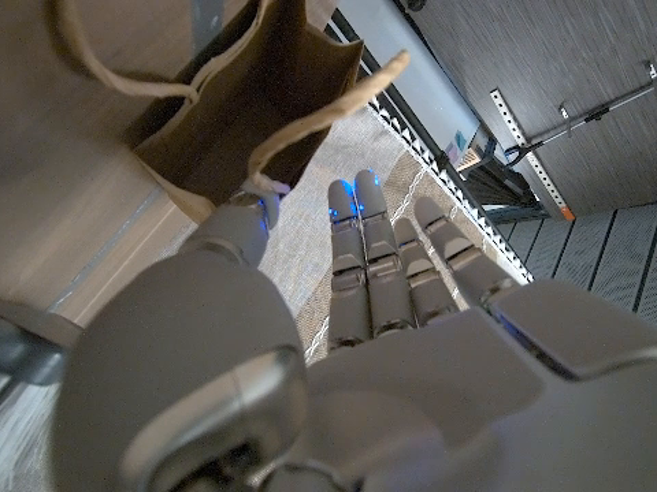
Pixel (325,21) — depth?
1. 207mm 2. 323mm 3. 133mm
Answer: 2. 323mm
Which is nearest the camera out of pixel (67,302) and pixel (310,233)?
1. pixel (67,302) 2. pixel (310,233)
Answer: 1. pixel (67,302)
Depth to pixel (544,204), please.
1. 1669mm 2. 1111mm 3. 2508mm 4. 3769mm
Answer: 1. 1669mm
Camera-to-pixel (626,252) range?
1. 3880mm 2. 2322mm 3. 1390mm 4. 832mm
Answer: 3. 1390mm
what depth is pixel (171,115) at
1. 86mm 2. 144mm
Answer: 2. 144mm
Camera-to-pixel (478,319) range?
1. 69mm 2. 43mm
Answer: 1. 69mm
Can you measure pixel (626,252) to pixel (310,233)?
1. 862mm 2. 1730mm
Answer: 2. 1730mm
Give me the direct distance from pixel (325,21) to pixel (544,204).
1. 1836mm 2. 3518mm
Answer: 1. 1836mm
